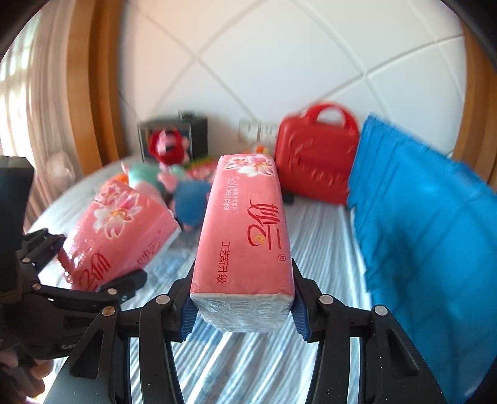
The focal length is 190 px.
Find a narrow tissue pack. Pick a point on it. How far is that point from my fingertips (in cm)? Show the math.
Where the fingertips would meet: pixel (246, 264), depth ≈ 12.9 cm
Narrow tissue pack: pixel (245, 223), depth ≈ 9.9 cm
Ahead = object depth − fingertip depth = 9.9 − 12.9 = -3.0 cm
Right of the fingertips ≈ -0.1 cm
Down from the fingertips ≈ -3.0 cm
Distance = √(ahead² + right² + down²) = √((-3.0)² + (-0.1)² + (-3.0)²) = 4.2 cm
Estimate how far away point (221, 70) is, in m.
0.54
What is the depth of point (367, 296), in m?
0.30
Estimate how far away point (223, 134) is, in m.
0.69
